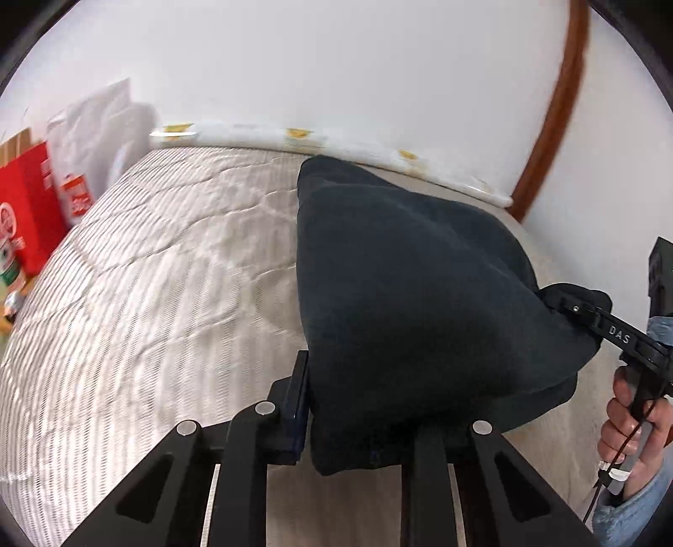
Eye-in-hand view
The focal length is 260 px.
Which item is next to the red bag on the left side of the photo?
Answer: A white bag with a red label is next to the red bag.
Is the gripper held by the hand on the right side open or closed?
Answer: Closed on the fabric
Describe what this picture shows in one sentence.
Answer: A dark cloth is being held up by grippers above a pale striped bed-like surface, with a hand holding one gripper on the right and red and white bags on the left.
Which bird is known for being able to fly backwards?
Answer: The hummingbird
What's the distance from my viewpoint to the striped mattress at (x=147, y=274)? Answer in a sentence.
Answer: In this image, the depth of the striped mattress at (x=147, y=274) is roughly 7.0 inches.
